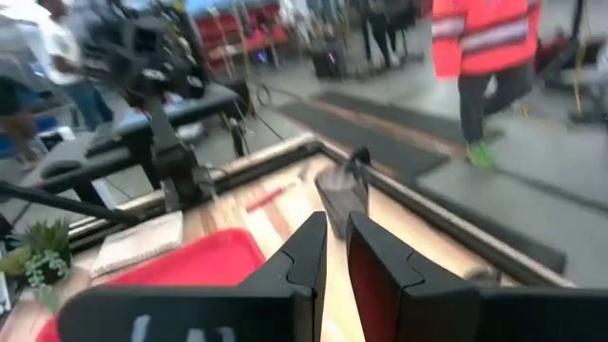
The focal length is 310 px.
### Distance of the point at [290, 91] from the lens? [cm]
525.5

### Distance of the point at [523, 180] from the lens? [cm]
191.0

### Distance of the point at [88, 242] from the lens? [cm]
72.1

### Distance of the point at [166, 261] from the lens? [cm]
58.3

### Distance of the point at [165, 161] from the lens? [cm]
70.3

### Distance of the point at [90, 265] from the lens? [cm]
65.6

